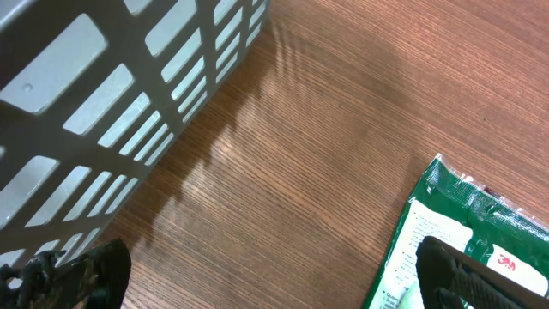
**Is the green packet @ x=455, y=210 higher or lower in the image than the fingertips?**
Higher.

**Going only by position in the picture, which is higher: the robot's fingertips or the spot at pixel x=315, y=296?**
The robot's fingertips.

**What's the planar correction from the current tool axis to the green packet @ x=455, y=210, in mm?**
Right: 151 millimeters / down: 72 millimeters.

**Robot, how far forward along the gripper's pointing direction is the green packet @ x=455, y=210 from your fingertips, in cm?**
About 11.8 centimeters.

